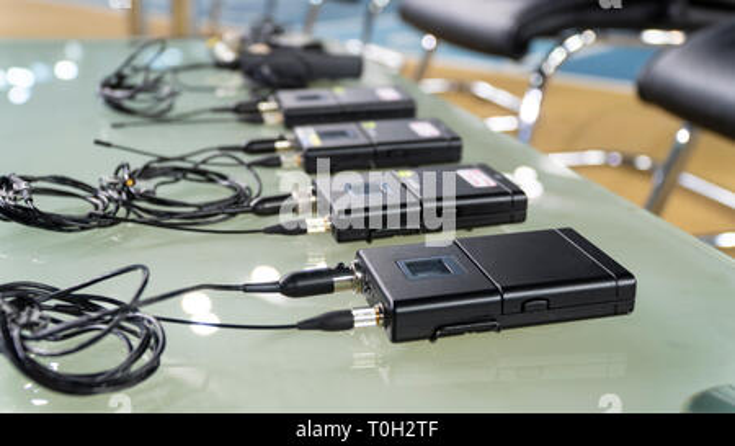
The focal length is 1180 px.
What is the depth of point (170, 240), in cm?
49.0
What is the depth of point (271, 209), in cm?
51.6
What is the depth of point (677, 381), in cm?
39.6
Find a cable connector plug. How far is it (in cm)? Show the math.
Pixel: (343, 321)
Opposite edges: (296, 325), (381, 316)
Apparent span = √((381 − 296)² + (325 − 316)²) = 85 px
True span ≈ 3.0 cm
Distance = focal length × true span / apparent span = 1180 × 3.0 / 85 = 41.6 cm
